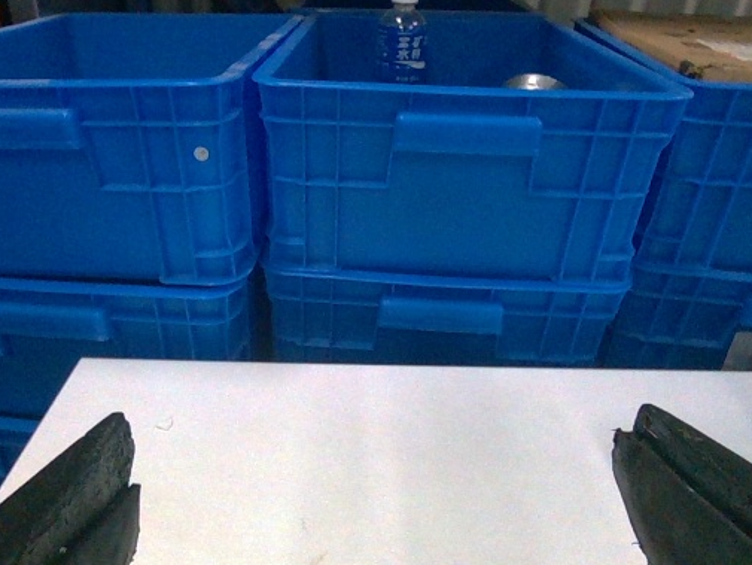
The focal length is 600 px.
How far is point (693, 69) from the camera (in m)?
0.482
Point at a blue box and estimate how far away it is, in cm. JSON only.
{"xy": [457, 176], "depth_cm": 45.6}
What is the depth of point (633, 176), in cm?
45.3
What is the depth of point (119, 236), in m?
0.462
